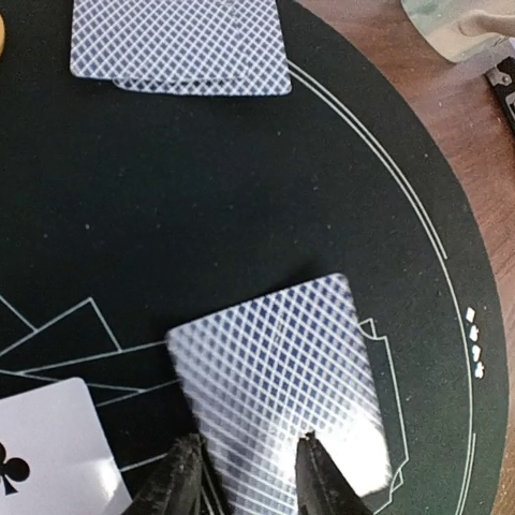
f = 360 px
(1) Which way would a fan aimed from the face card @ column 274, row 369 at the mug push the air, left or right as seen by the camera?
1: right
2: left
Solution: 1: right
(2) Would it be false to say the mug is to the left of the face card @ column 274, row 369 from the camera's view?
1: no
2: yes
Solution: 2: yes
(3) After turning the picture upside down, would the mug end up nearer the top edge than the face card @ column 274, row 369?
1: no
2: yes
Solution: 1: no
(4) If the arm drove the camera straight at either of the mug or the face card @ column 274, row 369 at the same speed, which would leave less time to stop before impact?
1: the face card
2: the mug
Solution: 1: the face card
